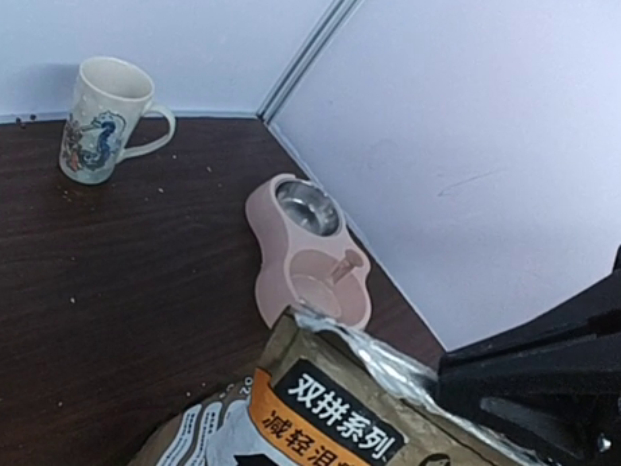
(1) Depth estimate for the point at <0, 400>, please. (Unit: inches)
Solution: About 12 in.
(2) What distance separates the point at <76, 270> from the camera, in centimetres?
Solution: About 44 cm from the camera.
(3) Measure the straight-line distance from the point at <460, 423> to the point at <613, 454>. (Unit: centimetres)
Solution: Around 6 cm.
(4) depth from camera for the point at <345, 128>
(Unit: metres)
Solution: The camera is 0.86 m from the point at <345, 128>.
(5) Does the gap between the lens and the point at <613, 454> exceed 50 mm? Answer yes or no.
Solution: yes
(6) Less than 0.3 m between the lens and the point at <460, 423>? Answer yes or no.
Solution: yes
